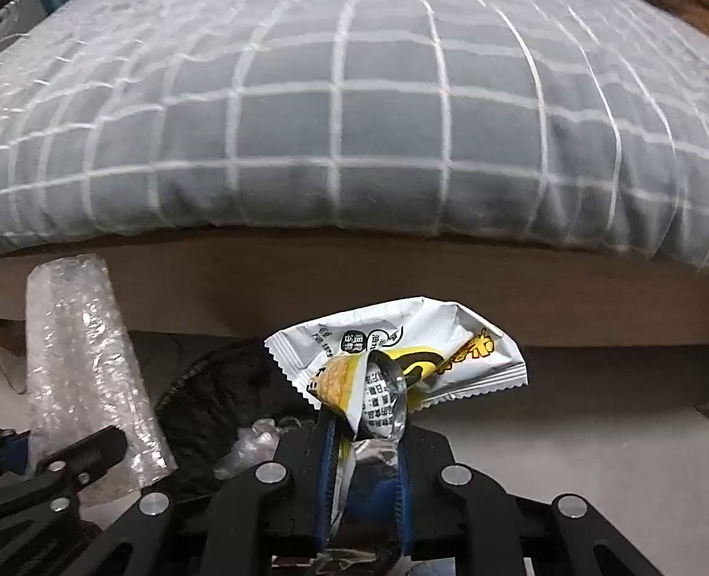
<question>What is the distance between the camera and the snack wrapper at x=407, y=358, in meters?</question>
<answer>0.116</answer>
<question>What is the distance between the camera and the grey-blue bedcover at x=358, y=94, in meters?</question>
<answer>0.157</answer>
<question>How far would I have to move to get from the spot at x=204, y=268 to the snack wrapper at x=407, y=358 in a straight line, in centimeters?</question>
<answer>20.4</answer>
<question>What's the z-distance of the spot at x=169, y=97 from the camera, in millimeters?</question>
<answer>170</answer>
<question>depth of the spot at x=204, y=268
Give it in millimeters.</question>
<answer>270</answer>
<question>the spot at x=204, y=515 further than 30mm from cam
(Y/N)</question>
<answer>Y</answer>
